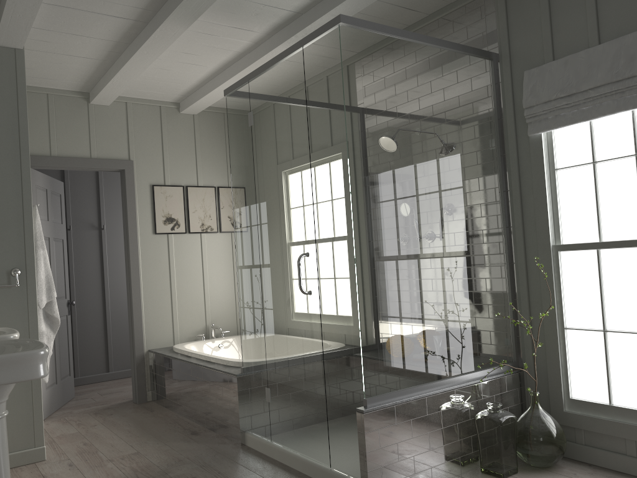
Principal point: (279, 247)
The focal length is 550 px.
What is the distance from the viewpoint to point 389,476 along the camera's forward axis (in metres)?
2.63

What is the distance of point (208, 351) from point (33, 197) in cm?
202

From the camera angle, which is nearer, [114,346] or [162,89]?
[162,89]

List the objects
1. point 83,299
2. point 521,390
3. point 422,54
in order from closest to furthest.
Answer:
point 422,54, point 521,390, point 83,299

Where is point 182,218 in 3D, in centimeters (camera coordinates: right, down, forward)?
(-93, -28, 526)

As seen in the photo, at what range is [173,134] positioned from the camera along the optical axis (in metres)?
5.27

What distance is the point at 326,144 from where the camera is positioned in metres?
2.80

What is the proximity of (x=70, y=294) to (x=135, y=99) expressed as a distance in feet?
7.35

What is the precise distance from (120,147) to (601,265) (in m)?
3.90

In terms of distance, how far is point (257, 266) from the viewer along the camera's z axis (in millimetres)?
3431

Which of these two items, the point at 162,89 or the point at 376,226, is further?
the point at 162,89

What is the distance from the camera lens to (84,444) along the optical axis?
3824mm

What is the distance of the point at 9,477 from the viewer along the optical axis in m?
2.21

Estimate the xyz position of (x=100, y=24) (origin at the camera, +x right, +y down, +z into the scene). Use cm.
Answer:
(-116, -144, 355)

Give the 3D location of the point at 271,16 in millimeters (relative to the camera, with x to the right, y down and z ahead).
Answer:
(-54, -1508, 3589)

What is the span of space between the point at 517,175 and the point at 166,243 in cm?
316

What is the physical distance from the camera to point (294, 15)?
141 inches

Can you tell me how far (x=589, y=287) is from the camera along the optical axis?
2.92 m

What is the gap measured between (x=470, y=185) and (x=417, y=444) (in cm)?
146

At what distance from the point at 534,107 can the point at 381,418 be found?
190 centimetres

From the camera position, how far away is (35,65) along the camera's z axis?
416 cm

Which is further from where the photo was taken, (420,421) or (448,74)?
(448,74)

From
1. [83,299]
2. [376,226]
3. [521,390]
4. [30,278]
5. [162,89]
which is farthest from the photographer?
[83,299]
